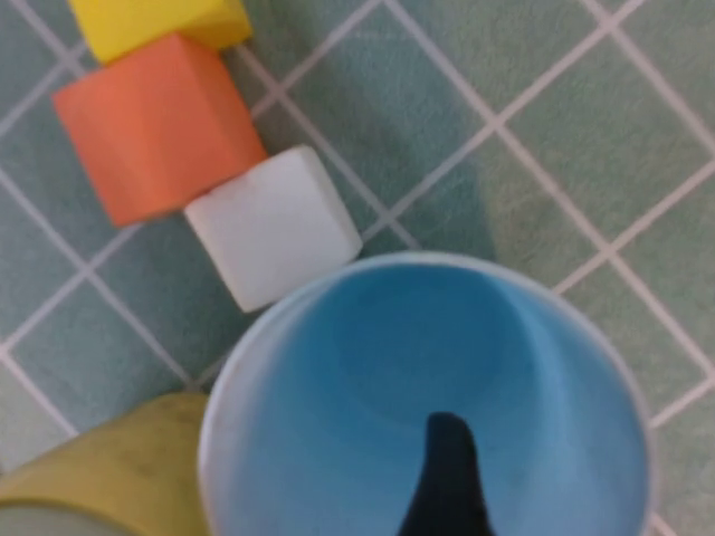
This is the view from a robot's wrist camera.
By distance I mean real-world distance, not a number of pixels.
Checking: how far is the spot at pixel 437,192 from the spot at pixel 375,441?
Around 0.071 m.
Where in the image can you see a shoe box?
This photo doesn't show any shoe box.
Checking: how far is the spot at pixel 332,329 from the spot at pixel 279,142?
0.054 m
